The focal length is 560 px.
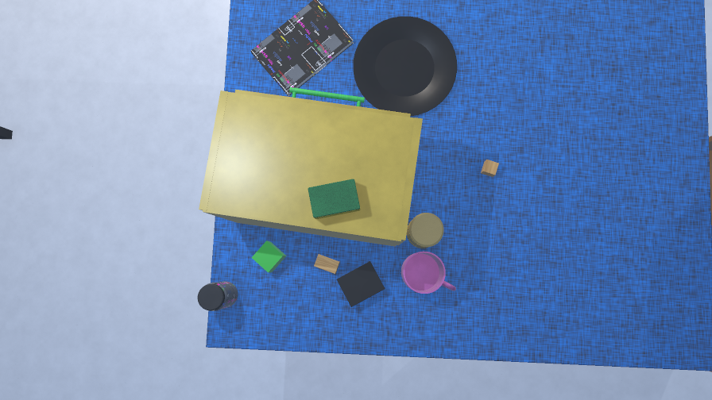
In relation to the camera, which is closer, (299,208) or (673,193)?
(299,208)

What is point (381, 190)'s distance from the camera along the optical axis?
3.454 feet

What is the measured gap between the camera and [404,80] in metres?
1.352

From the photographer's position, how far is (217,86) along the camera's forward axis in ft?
7.416

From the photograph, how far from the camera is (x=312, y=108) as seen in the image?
3.526ft

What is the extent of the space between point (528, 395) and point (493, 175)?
116.3cm

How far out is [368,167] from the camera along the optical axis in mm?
1059

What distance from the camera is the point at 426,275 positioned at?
1297 mm

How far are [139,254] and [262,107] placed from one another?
4.439 feet

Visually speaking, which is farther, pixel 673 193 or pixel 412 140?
pixel 673 193

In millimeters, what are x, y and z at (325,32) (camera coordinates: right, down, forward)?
(-74, -405, 1354)

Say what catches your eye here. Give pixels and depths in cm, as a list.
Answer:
- box [360,284]: 126.6 cm
- can [425,230]: 120.3 cm
- plate [404,65]: 135.6 cm
- cube [268,256]: 126.5 cm

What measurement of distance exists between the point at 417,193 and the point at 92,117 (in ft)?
5.112

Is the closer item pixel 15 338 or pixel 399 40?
pixel 399 40

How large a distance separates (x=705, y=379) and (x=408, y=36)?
1.731 m

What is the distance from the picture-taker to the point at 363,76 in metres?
1.347

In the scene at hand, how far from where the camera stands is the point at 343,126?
1.069 metres

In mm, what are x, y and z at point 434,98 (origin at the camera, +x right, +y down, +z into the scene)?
(186, -241, 1334)
